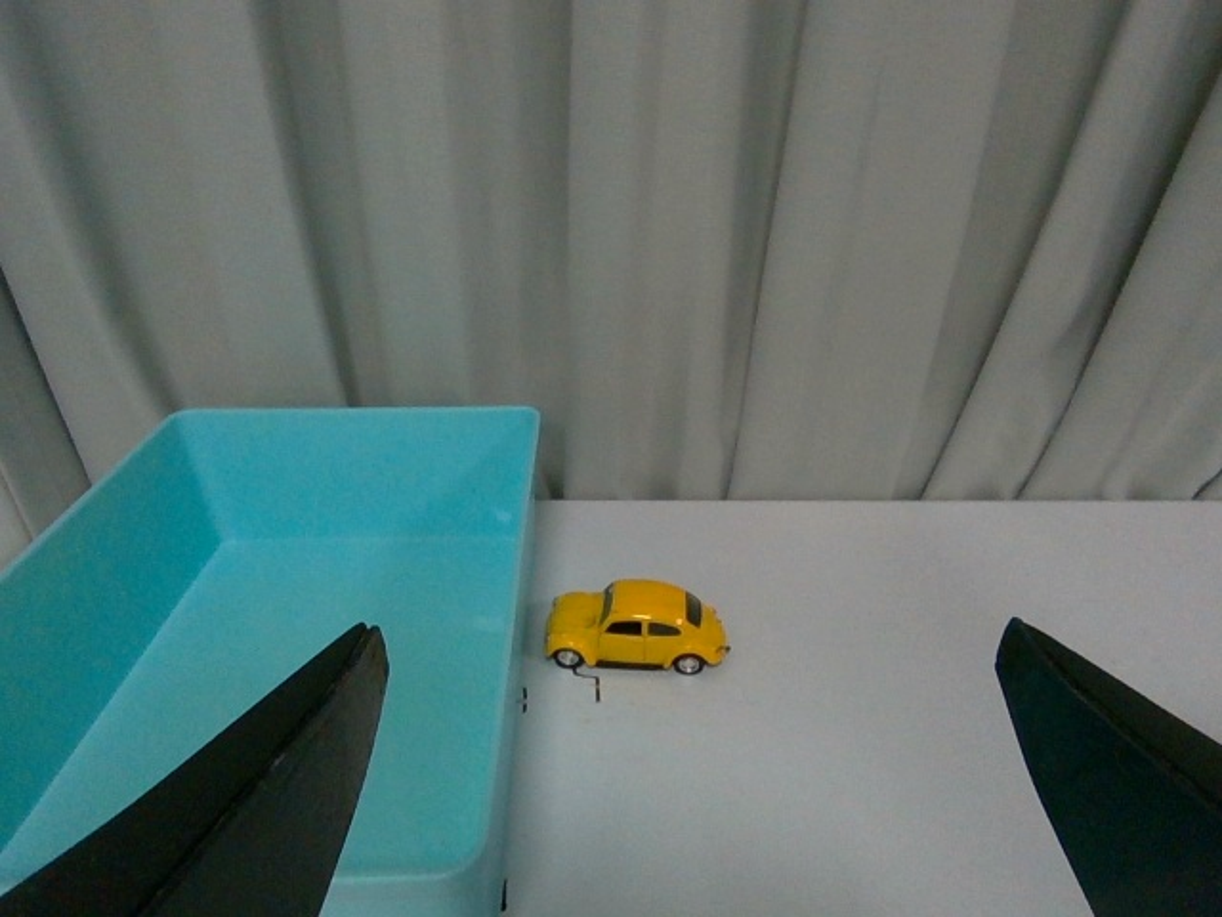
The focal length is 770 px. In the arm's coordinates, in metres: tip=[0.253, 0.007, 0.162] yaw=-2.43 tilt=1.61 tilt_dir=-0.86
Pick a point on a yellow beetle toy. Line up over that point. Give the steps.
Yellow beetle toy: at (638, 627)
Where the gripper would land: below the picture
Offset right in the picture ~ 0.011 m
Offset up in the picture ~ 0.261 m
Picture right, in the arm's axes = (cos(yaw), sin(yaw)) = (cos(-2.43), sin(-2.43)) = (-0.757, -0.653)
Picture up, in the arm's axes = (-sin(yaw), cos(yaw)) = (0.653, -0.757)
Move = offset right * picture right + offset up * picture up = 0.011 * (-0.757, -0.653) + 0.261 * (0.653, -0.757) = (0.162, -0.205) m
Target = tip + move = (0.253, 0.007) + (0.162, -0.205) = (0.415, -0.198) m
Length of the move = sqrt(0.162**2 + (-0.205)**2) = 0.261 m
Lined up already (within 0.02 m)? 0.261 >= 0.02, so no
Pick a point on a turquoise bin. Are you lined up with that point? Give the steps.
Turquoise bin: at (344, 426)
Where the gripper would land: below the picture
Offset right in the picture ~ -0.182 m
Offset up in the picture ~ 0.380 m
Picture right, in the arm's axes = (cos(yaw), sin(yaw)) = (cos(-2.43), sin(-2.43)) = (-0.757, -0.653)
Picture up, in the arm's axes = (-sin(yaw), cos(yaw)) = (0.653, -0.757)
Move = offset right * picture right + offset up * picture up = -0.182 * (-0.757, -0.653) + 0.380 * (0.653, -0.757) = (0.386, -0.169) m
Target = tip + move = (0.253, 0.007) + (0.386, -0.169) = (0.639, -0.162) m
Length of the move = sqrt(0.386**2 + (-0.169)**2) = 0.421 m
Lined up (within 0.02 m)? 0.421 >= 0.02, so no
